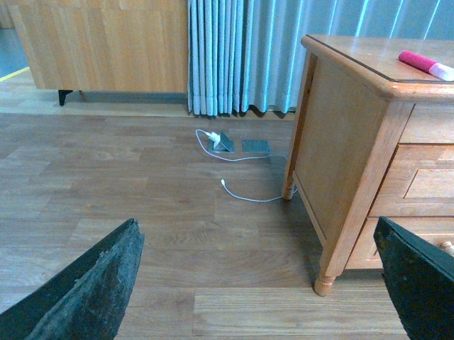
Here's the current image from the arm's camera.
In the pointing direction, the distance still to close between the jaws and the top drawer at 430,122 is 31.6 centimeters.
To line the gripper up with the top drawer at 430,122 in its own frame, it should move 29.1 centimeters right and 7.0 centimeters down.
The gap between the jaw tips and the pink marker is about 43.5 centimeters.
